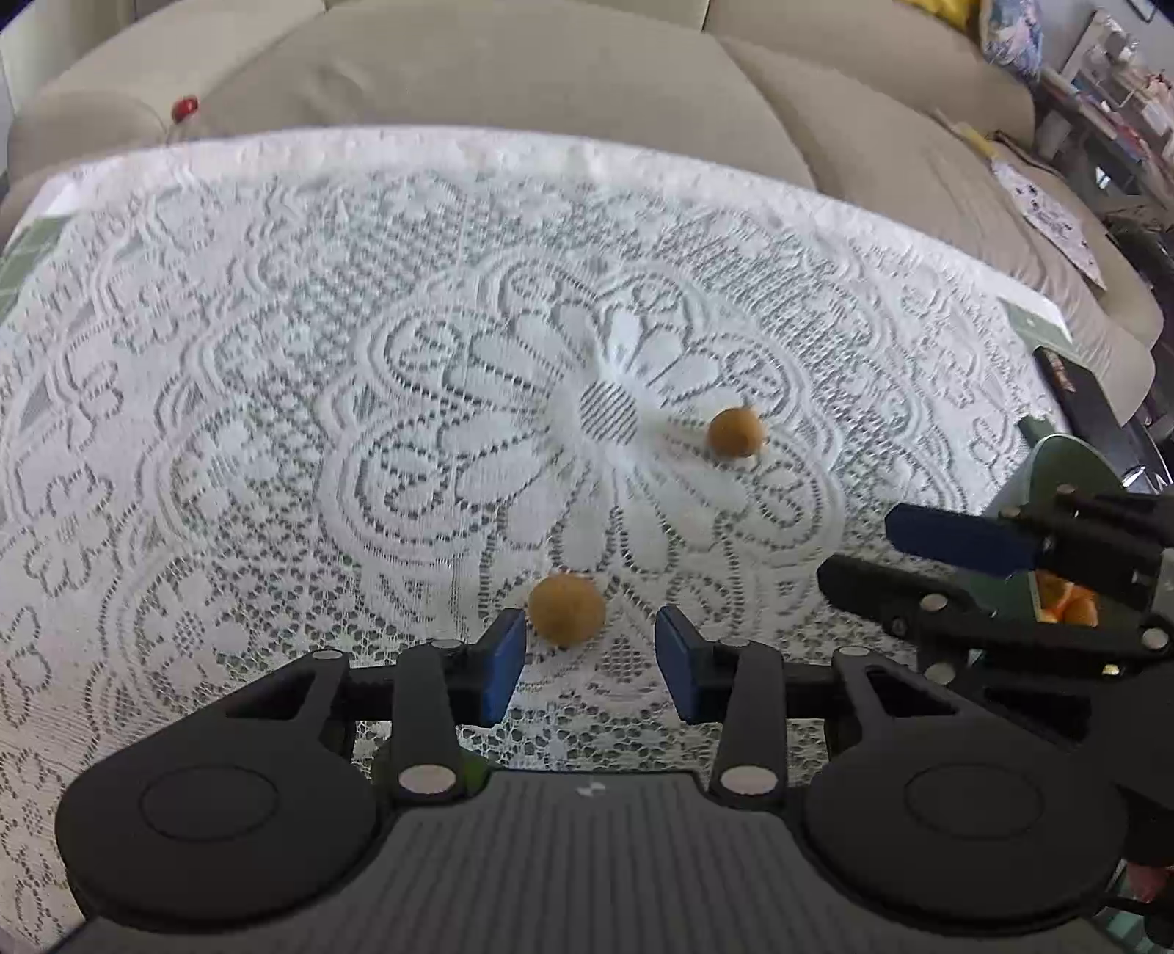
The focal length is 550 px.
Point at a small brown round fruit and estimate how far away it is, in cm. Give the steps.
Pixel: (569, 610)
Edge pixels: (545, 579), (586, 639)
Size in the image = √((586 - 545)² + (639 - 579)²) = 73 px
Real size ≈ 2.7 cm
Distance = focal length · real size / size in the image = 550 · 2.7 / 73 = 20.3 cm
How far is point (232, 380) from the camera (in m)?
0.221
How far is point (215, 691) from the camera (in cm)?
16.1
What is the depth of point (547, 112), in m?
0.418
